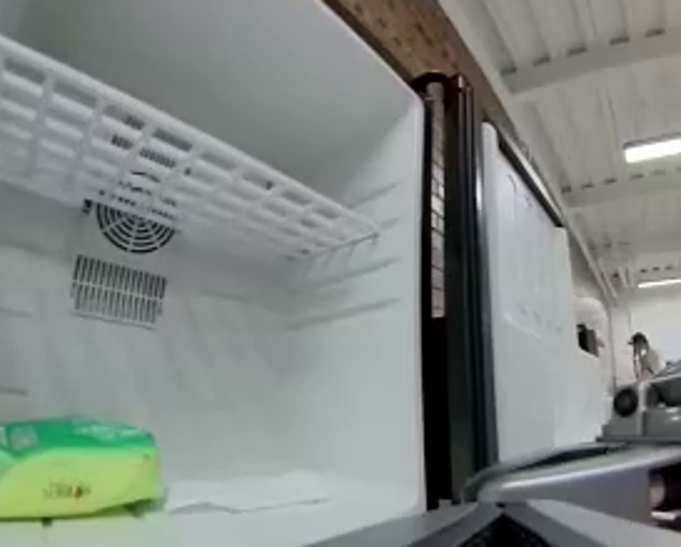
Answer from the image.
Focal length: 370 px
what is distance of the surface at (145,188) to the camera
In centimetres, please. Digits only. 32.2
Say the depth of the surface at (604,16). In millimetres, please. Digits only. 1582
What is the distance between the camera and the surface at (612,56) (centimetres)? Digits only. 171.5
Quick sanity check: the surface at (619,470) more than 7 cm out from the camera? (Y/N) Y.
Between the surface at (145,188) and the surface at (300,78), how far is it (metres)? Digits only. 0.172
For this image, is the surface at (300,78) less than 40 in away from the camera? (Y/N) Y.
